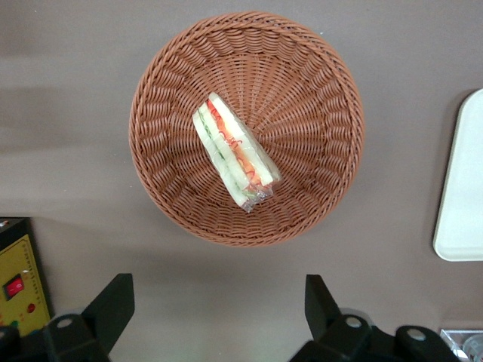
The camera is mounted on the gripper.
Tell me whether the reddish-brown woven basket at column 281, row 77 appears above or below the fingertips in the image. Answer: above
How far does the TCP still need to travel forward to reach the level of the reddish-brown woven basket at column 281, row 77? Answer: 24.0 cm
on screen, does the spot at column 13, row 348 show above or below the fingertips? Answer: below
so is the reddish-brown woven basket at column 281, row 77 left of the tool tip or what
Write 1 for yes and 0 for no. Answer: 0
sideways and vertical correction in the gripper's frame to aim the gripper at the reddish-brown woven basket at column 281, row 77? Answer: 6.2 cm to the right, 15.3 cm up
